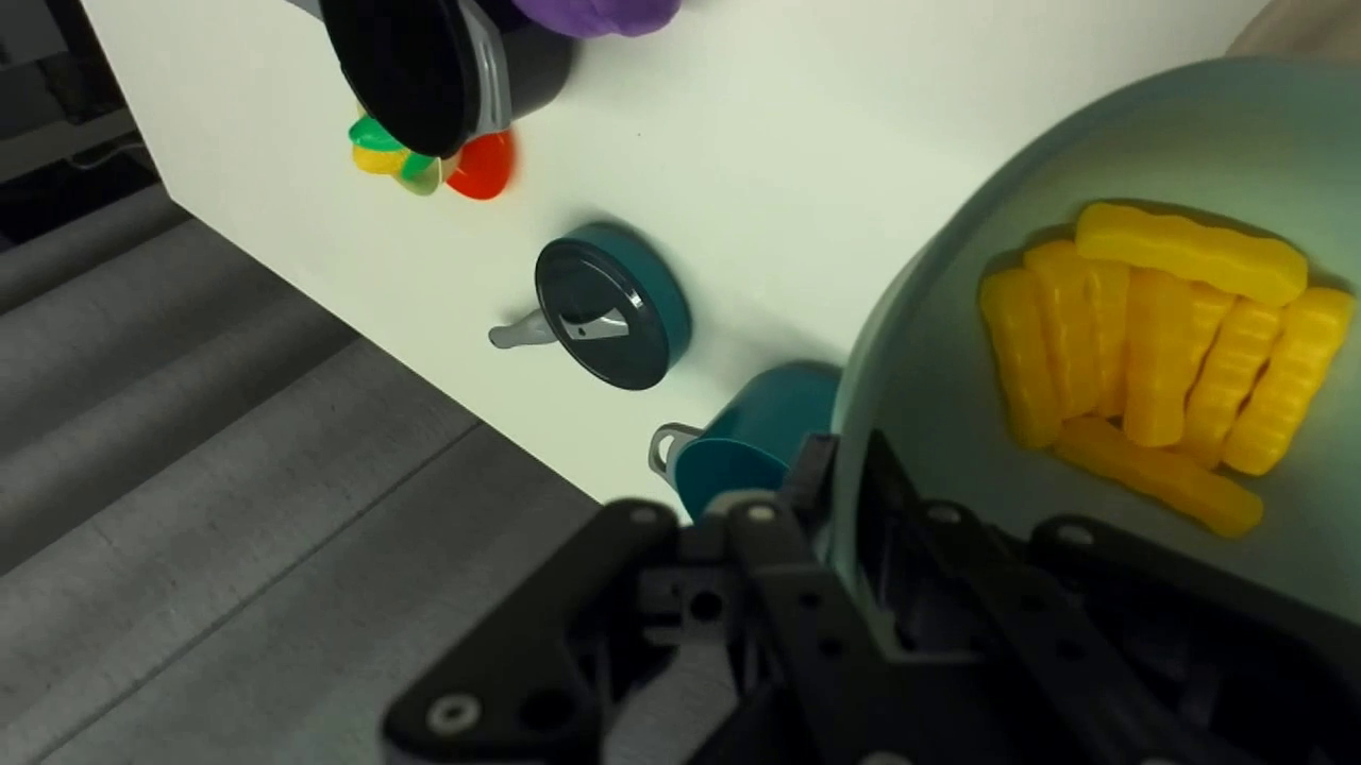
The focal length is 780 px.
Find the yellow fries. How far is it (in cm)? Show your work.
Position in the image: (1155, 356)
Edges: (996, 273), (1306, 412)
Size in the image = sqrt((1306 - 996)**2 + (412 - 273)**2) = 340 px
True size ~ 7.9 cm
Distance = focal length * true size / size in the image = 780 * 7.9 / 340 = 18.1 cm
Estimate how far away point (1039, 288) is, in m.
0.190
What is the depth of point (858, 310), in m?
0.421
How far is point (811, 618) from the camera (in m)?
0.094
